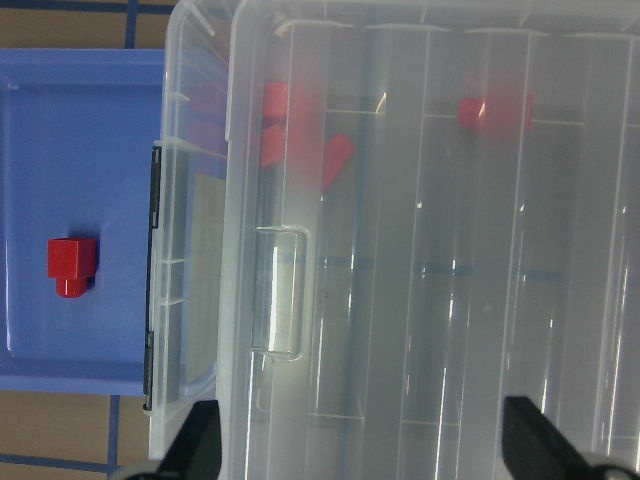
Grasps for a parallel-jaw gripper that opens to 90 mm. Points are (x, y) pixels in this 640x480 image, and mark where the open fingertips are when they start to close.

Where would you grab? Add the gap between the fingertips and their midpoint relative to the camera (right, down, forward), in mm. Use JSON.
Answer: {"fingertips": [[75, 224], [79, 310]], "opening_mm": 87, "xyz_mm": [-249, 26, 471]}

